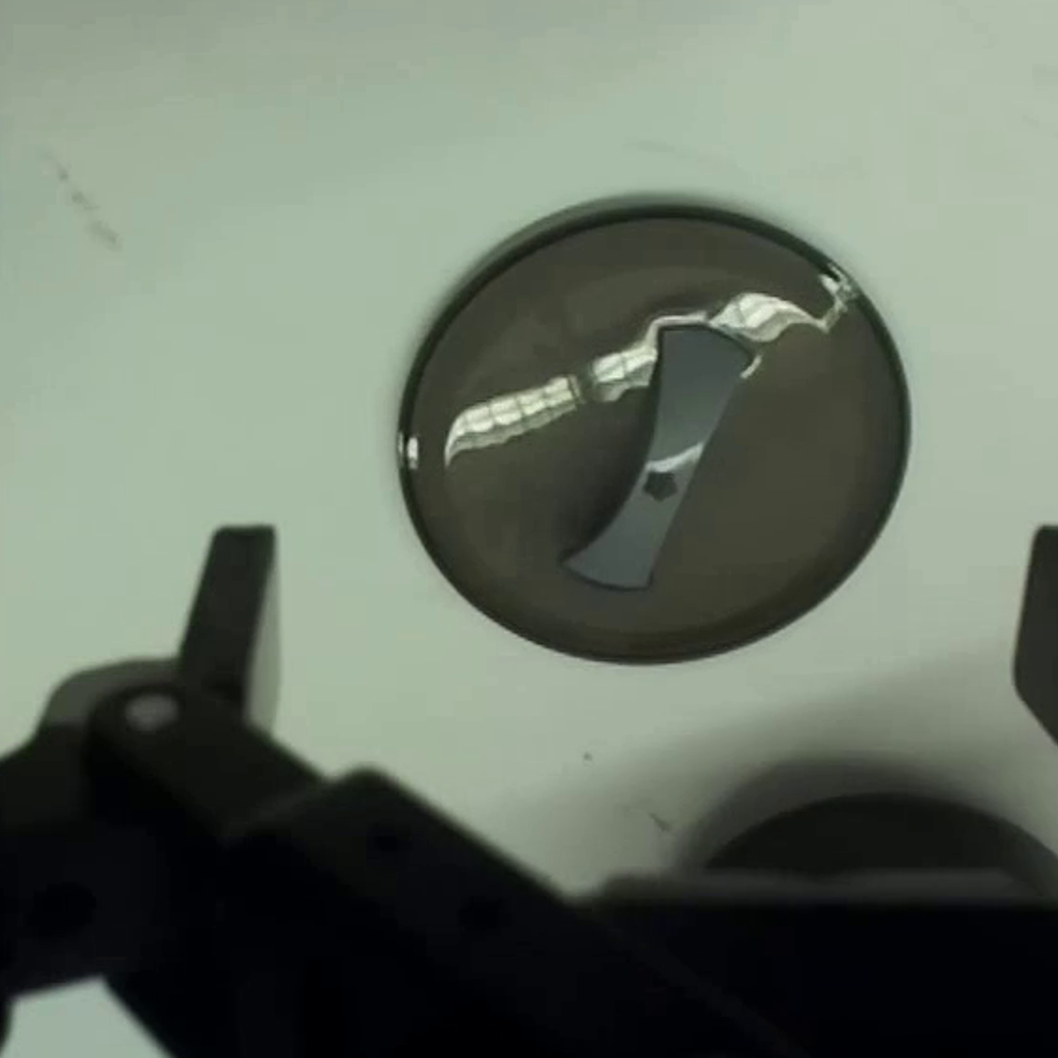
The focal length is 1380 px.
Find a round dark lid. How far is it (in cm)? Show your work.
Pixel: (654, 412)
Edge pixels: (401, 434), (906, 434)
Size in the image = 906 - 401 = 505 px
True size: about 11.2 cm
Distance = focal length * true size / size in the image = 1380 * 11.2 / 505 = 30.6 cm
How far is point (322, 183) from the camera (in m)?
0.293
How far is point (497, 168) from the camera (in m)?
0.289
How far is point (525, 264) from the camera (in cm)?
29.4
